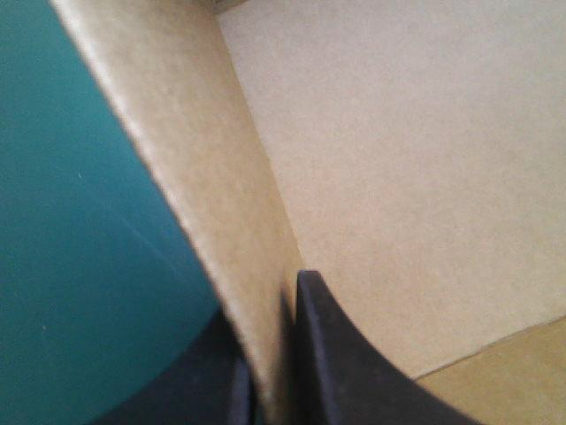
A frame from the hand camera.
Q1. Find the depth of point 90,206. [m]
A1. 0.256 m

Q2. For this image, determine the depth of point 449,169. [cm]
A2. 18.8 cm

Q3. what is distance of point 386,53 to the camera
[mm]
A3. 183 mm

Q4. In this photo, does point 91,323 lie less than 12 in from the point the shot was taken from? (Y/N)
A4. Y

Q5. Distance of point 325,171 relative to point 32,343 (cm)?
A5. 18.9 cm

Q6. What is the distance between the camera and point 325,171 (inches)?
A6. 7.3 in

